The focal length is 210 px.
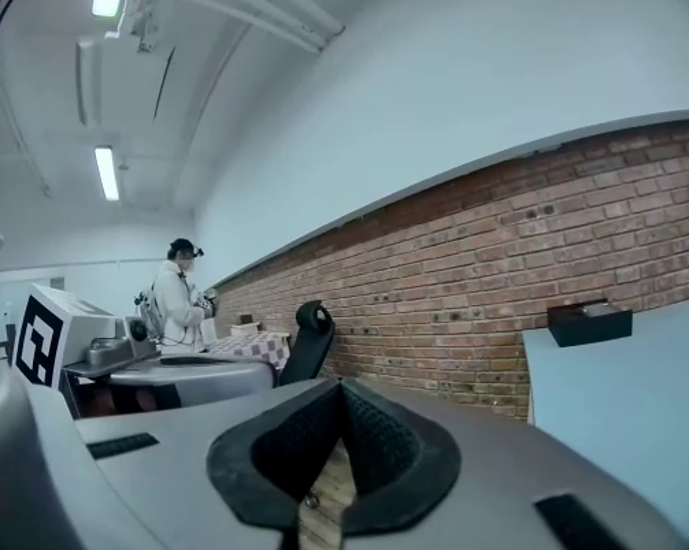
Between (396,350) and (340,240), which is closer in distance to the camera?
(396,350)

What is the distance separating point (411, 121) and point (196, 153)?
2830mm

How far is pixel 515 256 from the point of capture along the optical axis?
0.674 m

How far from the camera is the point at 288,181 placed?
1.344 metres

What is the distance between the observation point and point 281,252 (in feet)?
5.210

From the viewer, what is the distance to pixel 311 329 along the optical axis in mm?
1112

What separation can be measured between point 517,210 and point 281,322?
180.3 cm

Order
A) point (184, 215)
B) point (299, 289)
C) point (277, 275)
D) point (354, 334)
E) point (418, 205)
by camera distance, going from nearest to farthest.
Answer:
point (418, 205) → point (354, 334) → point (299, 289) → point (277, 275) → point (184, 215)

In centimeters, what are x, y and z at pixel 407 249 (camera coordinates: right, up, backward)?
(30.7, 12.4, -98.0)

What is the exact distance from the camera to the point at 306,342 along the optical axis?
1.167 meters

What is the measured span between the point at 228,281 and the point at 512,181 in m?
3.039

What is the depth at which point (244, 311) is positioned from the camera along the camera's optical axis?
2.335 meters

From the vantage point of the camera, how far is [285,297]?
169.6cm

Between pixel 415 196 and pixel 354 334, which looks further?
pixel 354 334

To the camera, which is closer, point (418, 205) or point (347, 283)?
point (418, 205)

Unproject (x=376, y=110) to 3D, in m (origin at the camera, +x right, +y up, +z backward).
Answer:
(0.158, 0.819, -0.862)

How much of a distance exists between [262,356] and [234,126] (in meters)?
2.514

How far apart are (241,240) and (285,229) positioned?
2.615 feet

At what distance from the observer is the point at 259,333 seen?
1910 mm

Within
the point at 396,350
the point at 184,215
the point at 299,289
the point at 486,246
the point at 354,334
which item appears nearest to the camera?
the point at 486,246

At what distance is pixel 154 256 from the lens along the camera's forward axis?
2882mm

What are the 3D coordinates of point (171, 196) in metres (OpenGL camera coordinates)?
(-3.022, 1.390, -2.872)

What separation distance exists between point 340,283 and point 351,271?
12.0 cm
